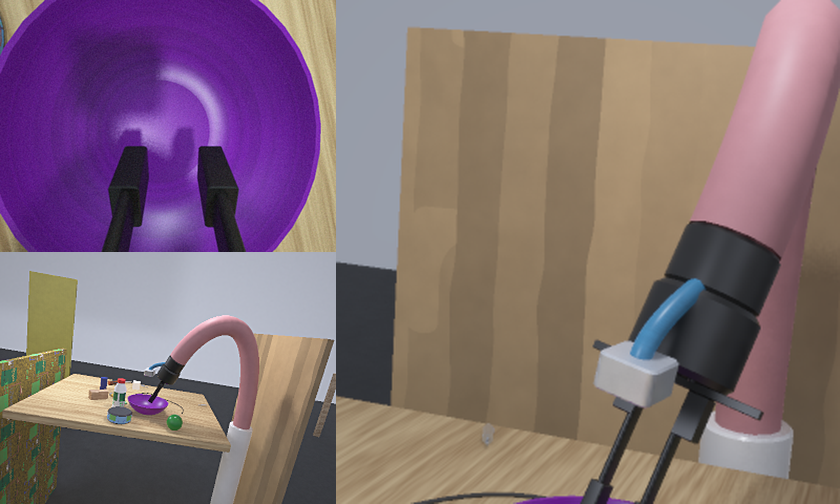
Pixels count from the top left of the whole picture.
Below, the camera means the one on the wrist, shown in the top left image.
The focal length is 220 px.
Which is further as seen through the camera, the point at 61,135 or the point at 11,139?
the point at 61,135

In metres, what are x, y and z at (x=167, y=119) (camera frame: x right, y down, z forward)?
(0.000, -0.005, 0.152)

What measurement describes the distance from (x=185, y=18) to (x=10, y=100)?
4.04 inches

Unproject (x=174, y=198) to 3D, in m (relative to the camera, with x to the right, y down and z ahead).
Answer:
(0.004, 0.049, 0.151)

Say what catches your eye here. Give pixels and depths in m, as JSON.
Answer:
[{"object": "bowl", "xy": [161, 103], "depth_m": 0.151}]

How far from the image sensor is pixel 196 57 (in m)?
0.148

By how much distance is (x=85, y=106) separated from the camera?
139mm

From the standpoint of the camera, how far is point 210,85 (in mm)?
154

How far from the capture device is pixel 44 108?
121 mm

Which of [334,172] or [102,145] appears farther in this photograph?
[334,172]

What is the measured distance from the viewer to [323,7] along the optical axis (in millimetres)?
175

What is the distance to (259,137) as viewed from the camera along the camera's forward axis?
146 millimetres

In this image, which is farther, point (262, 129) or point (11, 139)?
point (262, 129)

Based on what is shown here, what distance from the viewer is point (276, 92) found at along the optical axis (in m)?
0.135

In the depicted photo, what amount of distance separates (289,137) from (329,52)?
0.096 meters

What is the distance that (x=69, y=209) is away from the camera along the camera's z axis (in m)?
0.123

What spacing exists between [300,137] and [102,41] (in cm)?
12.8

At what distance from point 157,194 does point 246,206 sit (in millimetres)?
57
